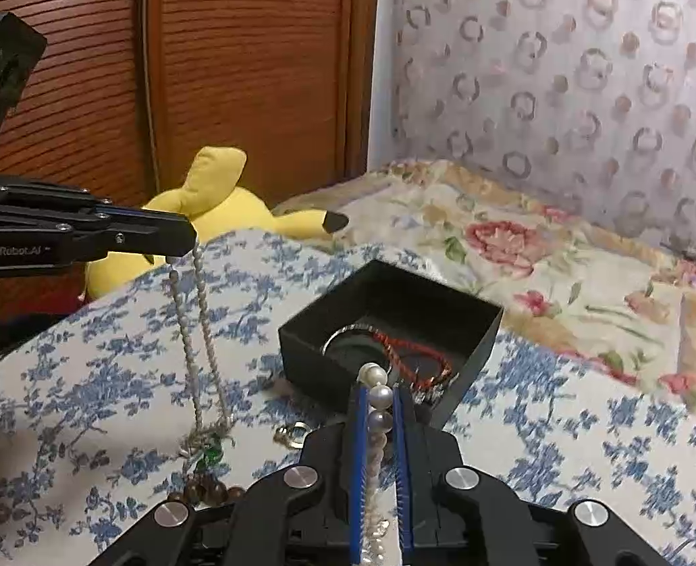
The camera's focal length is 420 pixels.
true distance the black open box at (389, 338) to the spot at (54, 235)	26.1 cm
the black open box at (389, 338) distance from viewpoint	33.5 cm
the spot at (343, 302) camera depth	35.7 cm
